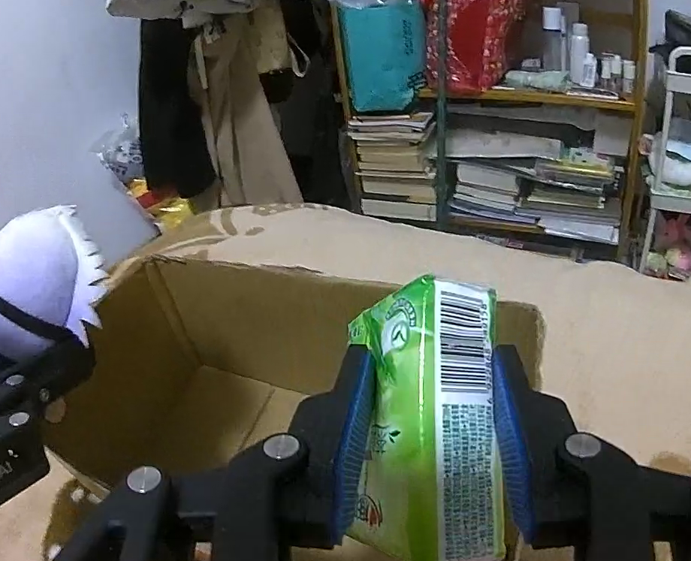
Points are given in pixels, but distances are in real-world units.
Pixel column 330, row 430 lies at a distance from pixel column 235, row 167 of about 117 cm.
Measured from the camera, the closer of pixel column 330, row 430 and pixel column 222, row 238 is pixel column 330, row 430.
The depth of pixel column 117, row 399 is 27 cm.
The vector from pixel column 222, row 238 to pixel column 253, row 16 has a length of 72 cm.
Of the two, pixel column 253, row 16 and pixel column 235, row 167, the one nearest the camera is pixel column 253, row 16.
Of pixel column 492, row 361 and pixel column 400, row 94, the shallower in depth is pixel column 492, row 361.
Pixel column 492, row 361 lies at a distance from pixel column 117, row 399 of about 26 cm.
